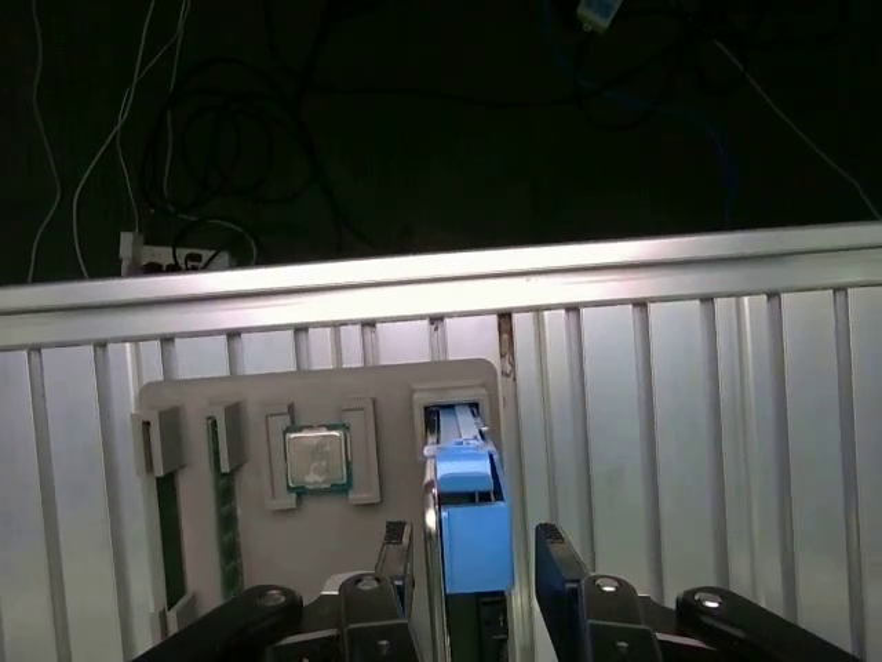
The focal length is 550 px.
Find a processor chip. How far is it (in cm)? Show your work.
Position in the image: (317, 451)
Opposite edges: (316, 428), (318, 490)
Size in pixels = sqrt((318 - 316)^2 + (490 - 428)^2) = 62 px
Actual size ≈ 3.5 cm
Depth = focal length * actual size / size in pixels = 550 * 3.5 / 62 = 31.0 cm
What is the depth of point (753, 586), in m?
0.324
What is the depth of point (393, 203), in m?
1.146
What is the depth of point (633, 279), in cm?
31.9
